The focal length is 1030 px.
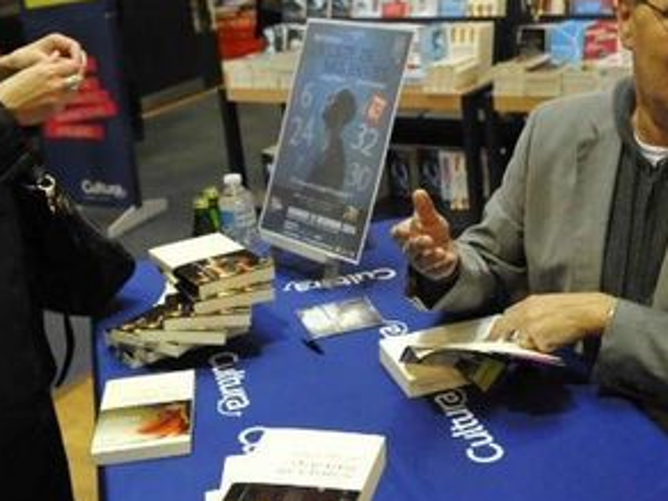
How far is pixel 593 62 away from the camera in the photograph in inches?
152

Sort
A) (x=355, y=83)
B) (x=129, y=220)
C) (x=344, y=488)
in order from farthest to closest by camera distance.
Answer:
(x=129, y=220) > (x=355, y=83) > (x=344, y=488)

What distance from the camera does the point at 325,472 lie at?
1197 millimetres

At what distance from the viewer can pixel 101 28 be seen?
4782 mm

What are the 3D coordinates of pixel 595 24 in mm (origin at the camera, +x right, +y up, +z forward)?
(1006, 870, 3935)

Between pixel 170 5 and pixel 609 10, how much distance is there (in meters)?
4.77

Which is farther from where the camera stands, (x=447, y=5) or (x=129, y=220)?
(x=129, y=220)

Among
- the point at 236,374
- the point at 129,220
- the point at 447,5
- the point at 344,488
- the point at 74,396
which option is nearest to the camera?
the point at 344,488

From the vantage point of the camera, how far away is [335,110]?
2141 millimetres

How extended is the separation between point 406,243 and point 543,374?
0.33 m

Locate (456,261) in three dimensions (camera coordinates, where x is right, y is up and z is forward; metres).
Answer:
(0.22, -0.02, 1.83)

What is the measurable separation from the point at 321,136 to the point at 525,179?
18.4 inches

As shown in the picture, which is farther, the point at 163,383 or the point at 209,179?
the point at 209,179

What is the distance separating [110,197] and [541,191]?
141 inches

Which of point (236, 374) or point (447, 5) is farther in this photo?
point (447, 5)

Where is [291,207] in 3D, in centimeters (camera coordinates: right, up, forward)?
(-9, 9, 221)

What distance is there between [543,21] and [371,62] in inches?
89.0

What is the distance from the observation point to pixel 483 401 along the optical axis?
161cm

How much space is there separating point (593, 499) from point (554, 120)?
0.74 m

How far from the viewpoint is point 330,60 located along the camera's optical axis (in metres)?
2.17

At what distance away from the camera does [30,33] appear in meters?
5.02

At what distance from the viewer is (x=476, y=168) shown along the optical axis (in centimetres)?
414

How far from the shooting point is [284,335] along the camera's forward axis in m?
1.90
